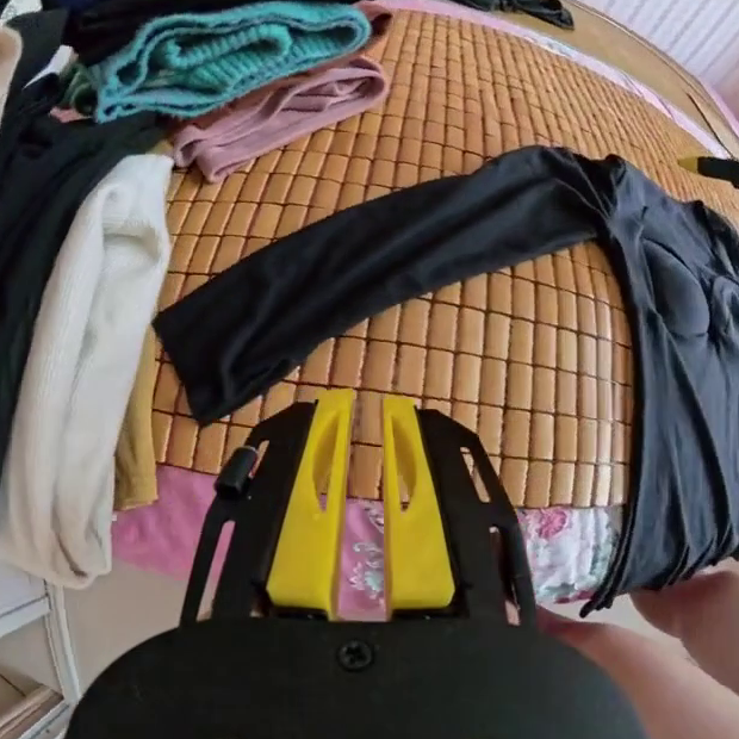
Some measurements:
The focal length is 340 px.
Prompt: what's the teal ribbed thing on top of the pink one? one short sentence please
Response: it's a folded piece of knit clothing.

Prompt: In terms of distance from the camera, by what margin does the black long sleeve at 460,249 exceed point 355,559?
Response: approx. 53 mm

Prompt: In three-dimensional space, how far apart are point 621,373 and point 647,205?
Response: approx. 263 mm

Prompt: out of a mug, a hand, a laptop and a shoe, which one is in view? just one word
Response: hand

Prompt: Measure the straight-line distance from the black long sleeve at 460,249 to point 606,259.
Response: approx. 213 mm

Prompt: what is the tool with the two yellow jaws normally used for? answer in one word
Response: gripping

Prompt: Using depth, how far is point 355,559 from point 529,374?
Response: approx. 240 mm

